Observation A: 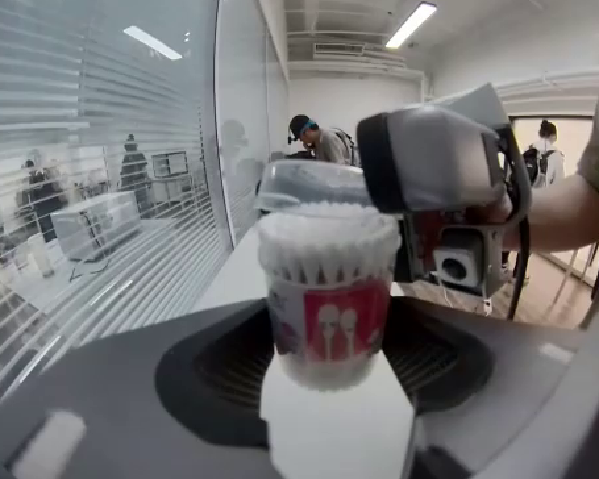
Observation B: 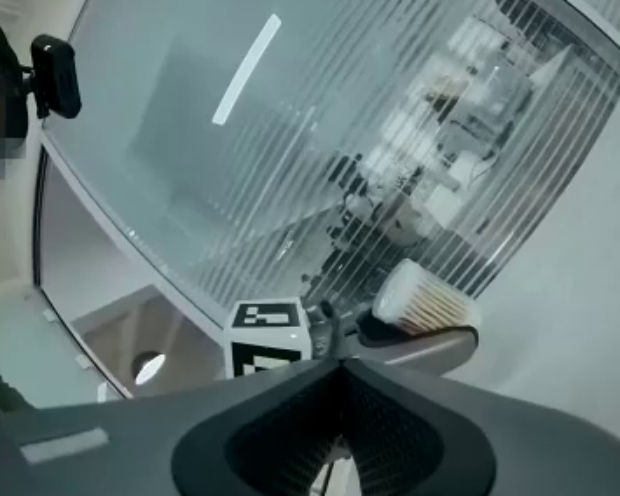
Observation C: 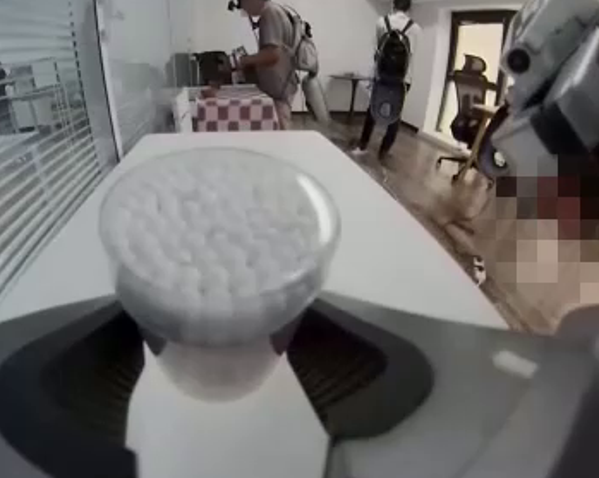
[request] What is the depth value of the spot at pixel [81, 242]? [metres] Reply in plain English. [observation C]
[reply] 0.29 m or so.
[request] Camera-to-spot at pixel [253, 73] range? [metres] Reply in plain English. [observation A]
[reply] Roughly 1.07 m from the viewpoint.
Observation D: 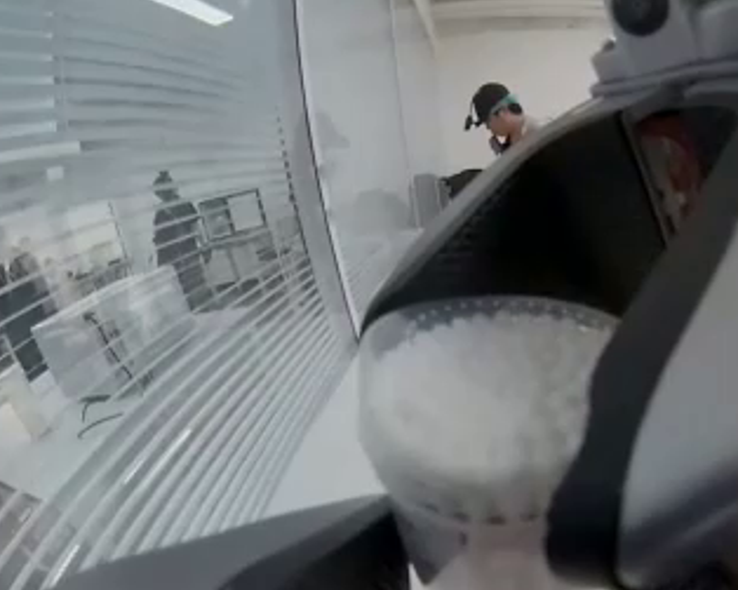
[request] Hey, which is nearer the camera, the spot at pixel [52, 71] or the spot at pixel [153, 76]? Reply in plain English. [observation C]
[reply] Going with the spot at pixel [52, 71].
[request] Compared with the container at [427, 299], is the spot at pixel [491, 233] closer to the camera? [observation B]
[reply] no
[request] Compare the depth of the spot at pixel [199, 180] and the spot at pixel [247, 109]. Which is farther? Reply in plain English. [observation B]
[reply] The spot at pixel [199, 180] is deeper.
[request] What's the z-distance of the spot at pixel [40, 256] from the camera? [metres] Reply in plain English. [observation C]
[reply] 0.25 m or so.
